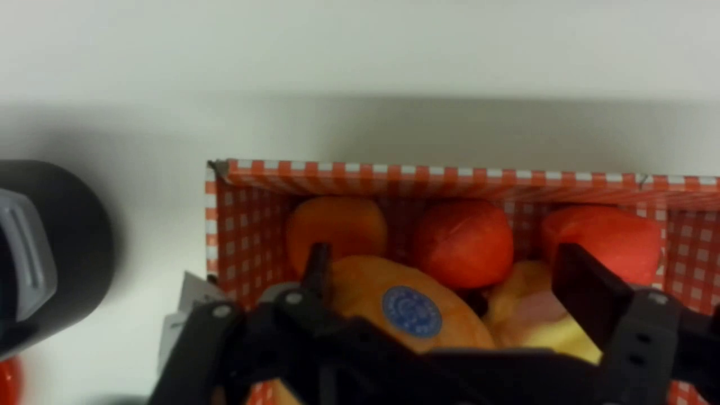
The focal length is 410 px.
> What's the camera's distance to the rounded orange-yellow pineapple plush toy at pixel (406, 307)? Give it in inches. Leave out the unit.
5.8
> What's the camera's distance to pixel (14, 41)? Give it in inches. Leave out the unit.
10.2
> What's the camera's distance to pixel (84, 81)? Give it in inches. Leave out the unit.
10.2
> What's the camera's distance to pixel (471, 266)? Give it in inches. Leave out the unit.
8.1
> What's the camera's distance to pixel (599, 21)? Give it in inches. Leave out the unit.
9.2
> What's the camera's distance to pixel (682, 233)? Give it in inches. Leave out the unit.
9.1
